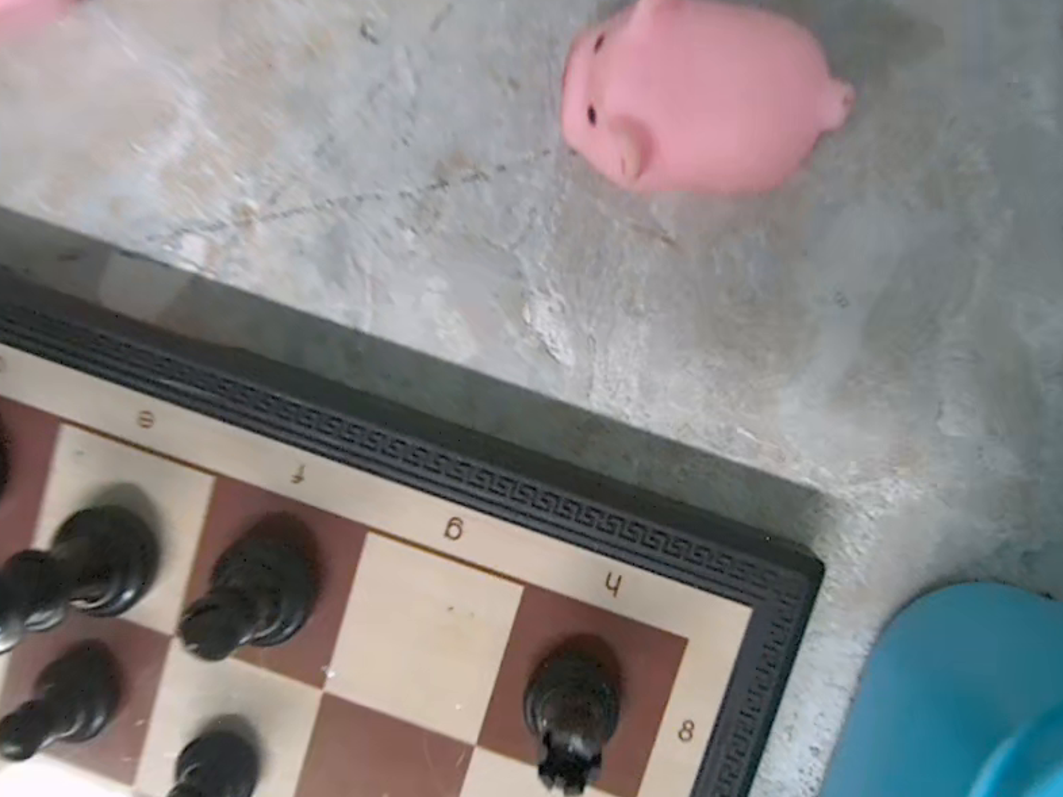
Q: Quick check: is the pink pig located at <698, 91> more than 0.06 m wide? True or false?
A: False.
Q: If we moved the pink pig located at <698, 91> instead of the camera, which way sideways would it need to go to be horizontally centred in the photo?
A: Left.
